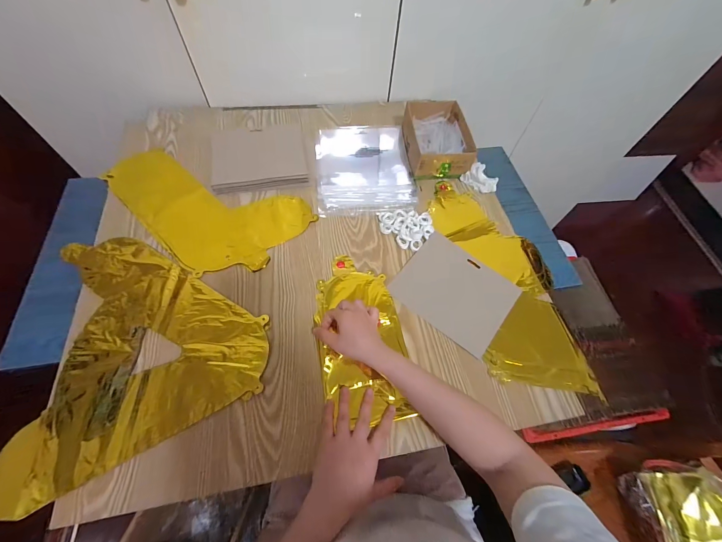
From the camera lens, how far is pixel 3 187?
30.40 inches

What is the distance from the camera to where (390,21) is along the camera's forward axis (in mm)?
688

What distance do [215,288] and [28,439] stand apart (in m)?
0.30

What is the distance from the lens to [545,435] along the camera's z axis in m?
0.69

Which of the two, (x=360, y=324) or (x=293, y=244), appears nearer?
(x=360, y=324)

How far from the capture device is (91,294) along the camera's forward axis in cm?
50.2

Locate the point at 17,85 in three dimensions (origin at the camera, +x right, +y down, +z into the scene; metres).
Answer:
(-0.822, -0.443, 0.731)

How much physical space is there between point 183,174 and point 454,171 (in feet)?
1.89

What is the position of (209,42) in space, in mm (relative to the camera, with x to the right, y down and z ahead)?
(-323, -485, 649)

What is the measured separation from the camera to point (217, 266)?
1.790ft

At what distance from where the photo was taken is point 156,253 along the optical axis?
0.55m

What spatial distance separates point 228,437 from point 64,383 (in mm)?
249

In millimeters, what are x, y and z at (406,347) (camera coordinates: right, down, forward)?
(73, 125, 497)

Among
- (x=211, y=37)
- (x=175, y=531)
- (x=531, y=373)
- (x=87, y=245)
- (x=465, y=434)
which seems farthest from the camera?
(x=175, y=531)

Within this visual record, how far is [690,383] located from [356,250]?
0.94 metres

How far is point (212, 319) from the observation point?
1.623 ft

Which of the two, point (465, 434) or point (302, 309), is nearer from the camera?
point (465, 434)

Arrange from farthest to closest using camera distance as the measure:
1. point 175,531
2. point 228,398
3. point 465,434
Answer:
1. point 175,531
2. point 228,398
3. point 465,434

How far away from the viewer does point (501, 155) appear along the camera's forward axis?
0.75 m

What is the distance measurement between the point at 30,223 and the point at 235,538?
0.96m

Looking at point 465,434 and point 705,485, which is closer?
point 465,434

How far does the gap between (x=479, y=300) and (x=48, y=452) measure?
2.269 feet

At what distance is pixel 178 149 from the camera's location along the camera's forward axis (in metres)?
0.68
